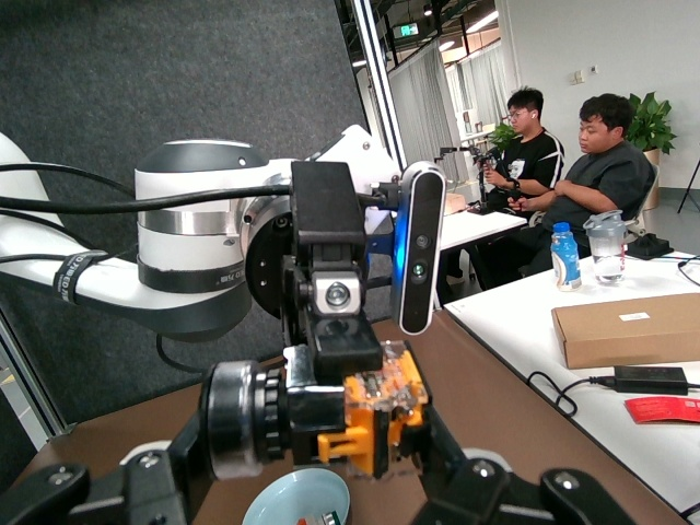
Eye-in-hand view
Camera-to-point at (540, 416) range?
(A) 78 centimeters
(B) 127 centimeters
A
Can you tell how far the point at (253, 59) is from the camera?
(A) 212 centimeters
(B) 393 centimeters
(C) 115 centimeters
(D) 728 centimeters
C
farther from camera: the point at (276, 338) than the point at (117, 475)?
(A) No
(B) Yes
B
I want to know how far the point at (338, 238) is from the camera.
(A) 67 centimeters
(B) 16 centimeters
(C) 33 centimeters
B
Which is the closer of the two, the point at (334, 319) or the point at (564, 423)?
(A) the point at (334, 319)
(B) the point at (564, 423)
A
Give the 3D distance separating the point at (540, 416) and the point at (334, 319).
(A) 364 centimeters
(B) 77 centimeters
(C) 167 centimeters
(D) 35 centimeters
B
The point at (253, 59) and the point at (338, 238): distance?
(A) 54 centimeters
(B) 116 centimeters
B
